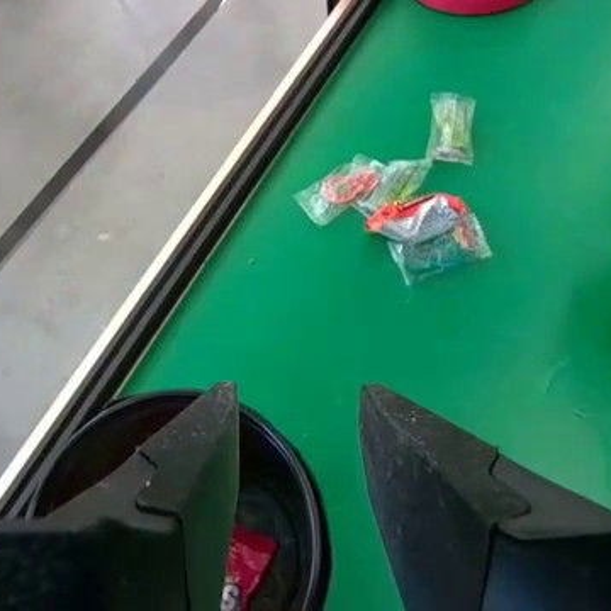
From the hand's current position, the black bowl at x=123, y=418 is to the left.
Moving straight along its axis, the tool tip reaches the level of the black bowl after 16.4 centimetres.
Judging by the wrist camera, the tool tip reaches alignment with the black bowl by moving down.
